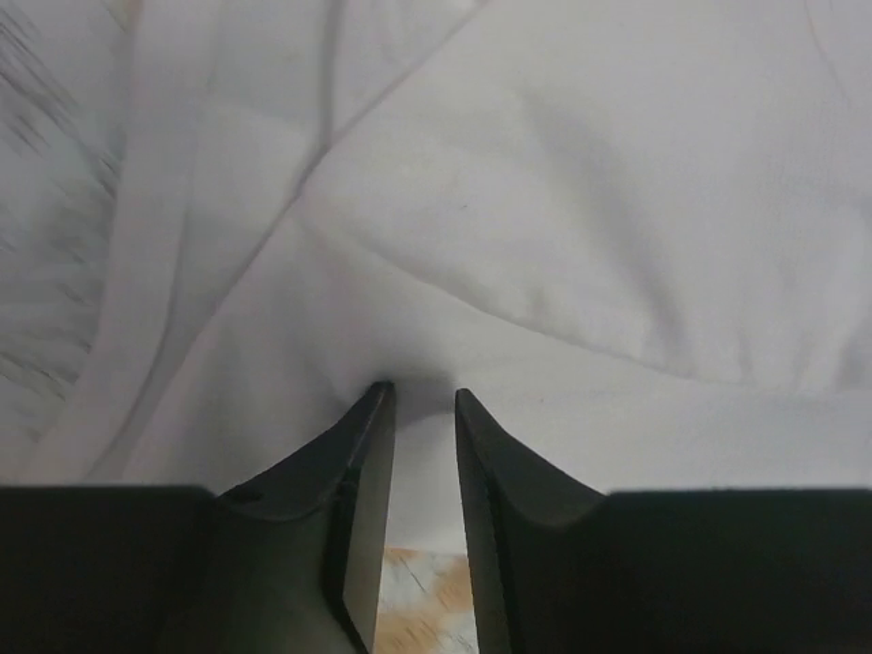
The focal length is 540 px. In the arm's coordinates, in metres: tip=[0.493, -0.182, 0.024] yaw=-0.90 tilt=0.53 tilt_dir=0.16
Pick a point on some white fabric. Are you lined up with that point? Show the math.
White fabric: pixel (594, 224)
Where the gripper would land: (415, 386)
Offset right in the picture ≈ 0.053 m
Offset up in the picture ≈ 0.044 m
Picture right, in the arm's axes = (cos(yaw), sin(yaw)) = (cos(-0.90), sin(-0.90)) = (0.622, -0.783)
Picture up, in the arm's axes = (-sin(yaw), cos(yaw)) = (0.783, 0.622)
Move = offset right × picture right + offset up × picture up = 0.053 × (0.622, -0.783) + 0.044 × (0.783, 0.622) = (0.067, -0.014) m
New position = tip + move = (0.493, -0.182) + (0.067, -0.014) = (0.560, -0.196) m
Distance to move = √(0.067² + (-0.014)²) = 0.068 m
Lined up (within 0.02 m)? 0.068 ≥ 0.02, so no
